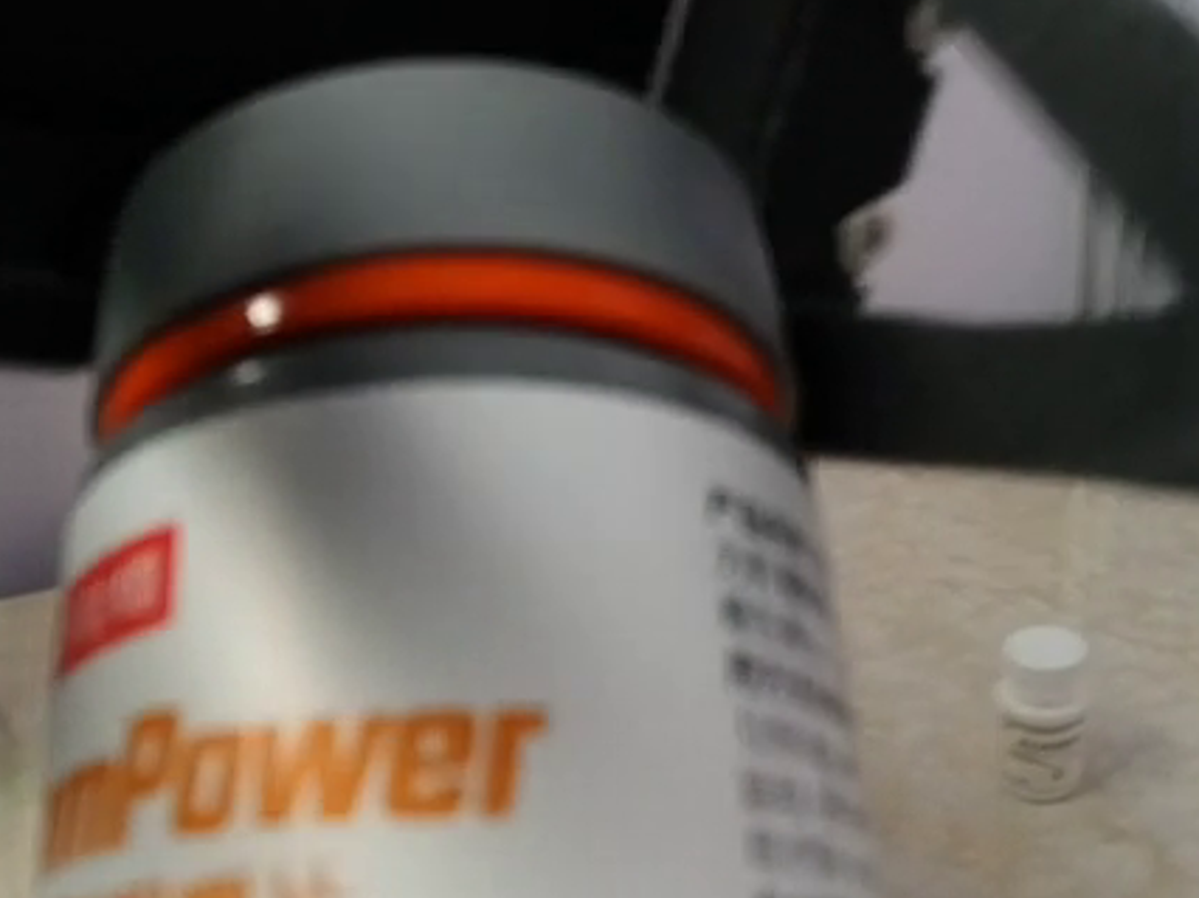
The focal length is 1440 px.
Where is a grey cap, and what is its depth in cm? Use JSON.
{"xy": [423, 156], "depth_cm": 8.5}
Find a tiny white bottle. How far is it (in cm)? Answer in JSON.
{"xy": [1042, 657], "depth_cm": 48.6}
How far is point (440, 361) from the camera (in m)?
0.08
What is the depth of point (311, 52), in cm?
12.1
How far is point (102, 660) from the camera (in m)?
0.08
